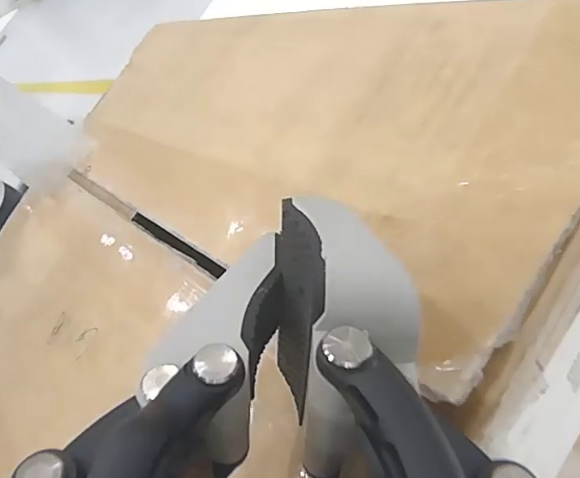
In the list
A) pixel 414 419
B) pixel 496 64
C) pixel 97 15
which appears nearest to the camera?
pixel 414 419

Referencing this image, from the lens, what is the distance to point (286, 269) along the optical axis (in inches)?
4.36

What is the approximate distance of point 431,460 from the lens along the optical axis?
0.068 meters

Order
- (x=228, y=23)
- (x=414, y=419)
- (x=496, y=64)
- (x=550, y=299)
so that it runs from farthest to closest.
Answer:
1. (x=228, y=23)
2. (x=496, y=64)
3. (x=550, y=299)
4. (x=414, y=419)

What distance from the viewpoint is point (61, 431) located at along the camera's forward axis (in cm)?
17.4

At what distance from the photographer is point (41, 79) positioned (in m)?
3.427

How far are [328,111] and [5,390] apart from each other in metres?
0.185

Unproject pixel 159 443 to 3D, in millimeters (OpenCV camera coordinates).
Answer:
(-20, 31, 72)

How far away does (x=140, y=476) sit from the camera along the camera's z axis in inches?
2.66

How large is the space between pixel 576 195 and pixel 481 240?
0.89 inches

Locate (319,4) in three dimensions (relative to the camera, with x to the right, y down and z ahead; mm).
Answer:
(31, -269, 546)

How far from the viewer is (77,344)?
0.640 ft

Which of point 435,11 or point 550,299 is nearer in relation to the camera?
point 550,299

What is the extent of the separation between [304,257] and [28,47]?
504.3 centimetres

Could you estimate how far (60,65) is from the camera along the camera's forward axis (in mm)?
3336

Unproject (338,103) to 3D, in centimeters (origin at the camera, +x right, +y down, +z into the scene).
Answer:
(1.6, -4.8, 17.1)

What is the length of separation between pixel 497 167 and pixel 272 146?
3.46 inches

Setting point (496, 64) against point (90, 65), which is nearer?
point (496, 64)

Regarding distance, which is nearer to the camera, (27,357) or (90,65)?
(27,357)

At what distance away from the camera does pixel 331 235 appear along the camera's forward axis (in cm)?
10.3

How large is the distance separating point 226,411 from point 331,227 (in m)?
0.044

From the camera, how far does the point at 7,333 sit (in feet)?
0.774

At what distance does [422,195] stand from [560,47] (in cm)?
5.4
